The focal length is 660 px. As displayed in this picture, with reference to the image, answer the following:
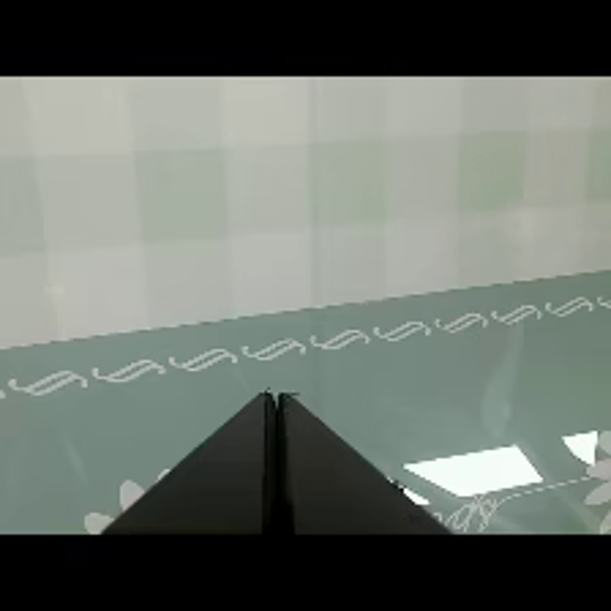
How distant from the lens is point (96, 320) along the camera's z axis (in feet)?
0.95

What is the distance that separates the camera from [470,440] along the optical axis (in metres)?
0.37

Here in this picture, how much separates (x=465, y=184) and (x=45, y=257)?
202 mm

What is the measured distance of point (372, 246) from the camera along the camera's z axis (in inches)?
12.67

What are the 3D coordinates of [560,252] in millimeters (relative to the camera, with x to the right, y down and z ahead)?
(151, -35, 358)

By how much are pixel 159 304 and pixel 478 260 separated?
16.7 centimetres

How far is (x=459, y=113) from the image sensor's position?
1.034 feet

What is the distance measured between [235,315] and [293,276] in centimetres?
3.3

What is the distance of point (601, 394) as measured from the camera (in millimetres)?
395

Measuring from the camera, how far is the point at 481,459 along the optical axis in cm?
37.9

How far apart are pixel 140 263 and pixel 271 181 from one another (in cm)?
6.9

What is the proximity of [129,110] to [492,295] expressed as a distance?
8.16 inches

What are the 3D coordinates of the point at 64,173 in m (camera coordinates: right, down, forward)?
(-0.090, -0.059, 0.268)

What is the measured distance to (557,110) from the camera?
33.2 centimetres

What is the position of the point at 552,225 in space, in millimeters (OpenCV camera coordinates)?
(143, -49, 351)

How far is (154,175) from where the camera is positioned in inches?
11.01

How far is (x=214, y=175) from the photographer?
0.944 feet

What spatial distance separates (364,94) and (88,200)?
0.431 feet
